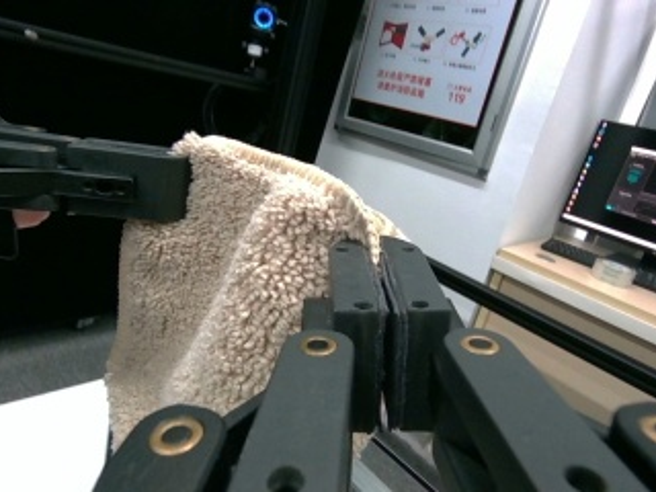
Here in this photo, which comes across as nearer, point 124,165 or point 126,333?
point 124,165

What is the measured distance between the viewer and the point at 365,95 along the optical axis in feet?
5.14

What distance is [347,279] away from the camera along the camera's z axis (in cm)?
9.0

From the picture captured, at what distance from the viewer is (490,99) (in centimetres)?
125.6

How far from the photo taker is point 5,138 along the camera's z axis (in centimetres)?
16.2

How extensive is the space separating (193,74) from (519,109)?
92.6cm

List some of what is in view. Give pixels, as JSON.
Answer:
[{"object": "towel", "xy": [228, 288]}]

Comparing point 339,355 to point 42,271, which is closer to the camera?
point 339,355

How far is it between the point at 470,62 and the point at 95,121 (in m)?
1.08

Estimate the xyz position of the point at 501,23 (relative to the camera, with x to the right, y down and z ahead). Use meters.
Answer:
(0.480, -0.617, 1.224)

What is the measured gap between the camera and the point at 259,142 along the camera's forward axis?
154.7 centimetres

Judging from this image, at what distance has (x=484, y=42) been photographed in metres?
1.26

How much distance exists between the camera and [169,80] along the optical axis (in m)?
1.32

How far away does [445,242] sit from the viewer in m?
1.39

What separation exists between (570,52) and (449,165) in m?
0.42

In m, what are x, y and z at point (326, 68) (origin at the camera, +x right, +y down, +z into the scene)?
(-0.003, -0.573, 1.436)

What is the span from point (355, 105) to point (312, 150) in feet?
0.79

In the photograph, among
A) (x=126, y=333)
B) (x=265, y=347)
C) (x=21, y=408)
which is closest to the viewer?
(x=265, y=347)
